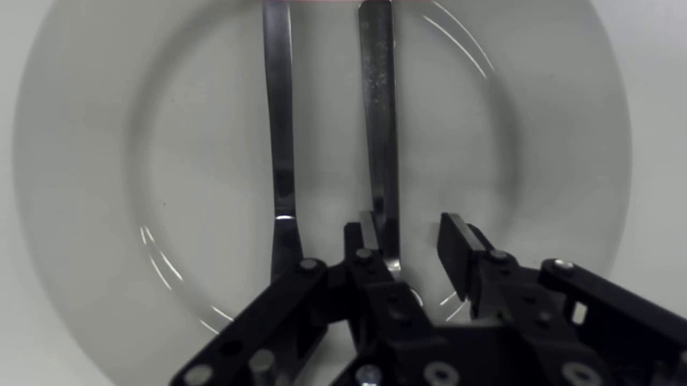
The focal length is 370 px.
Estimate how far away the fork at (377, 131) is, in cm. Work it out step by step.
Real size ≈ 1.3 cm
Edges: (366, 132), (396, 131)
Size in the image = √((396 - 366)² + (132 - 131)²) = 30 px
Depth = focal length · real size / size in the image = 370 · 1.3 / 30 = 16.0 cm
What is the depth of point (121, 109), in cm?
16.5
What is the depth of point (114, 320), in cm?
16.4
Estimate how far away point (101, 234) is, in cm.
16.5
